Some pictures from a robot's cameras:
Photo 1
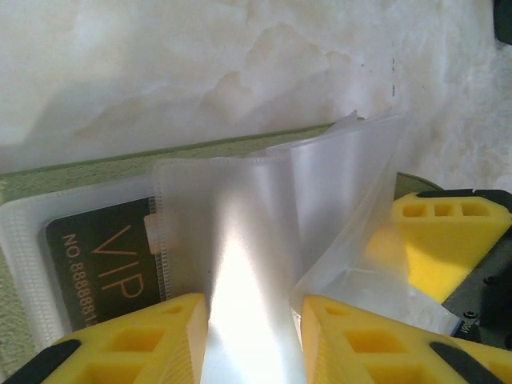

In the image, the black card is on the left.
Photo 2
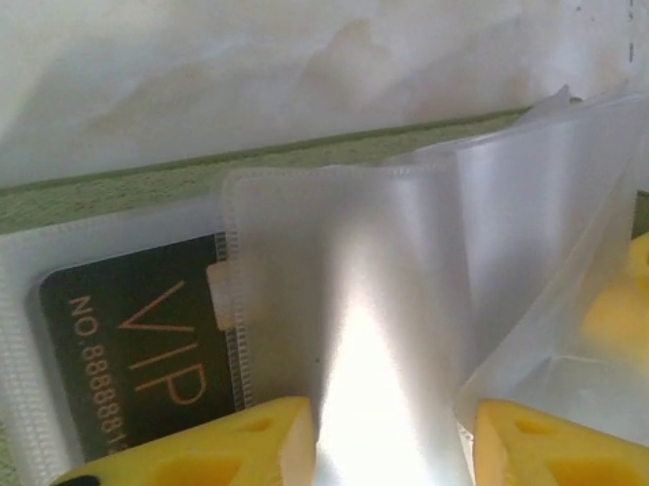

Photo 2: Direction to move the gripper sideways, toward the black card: left.
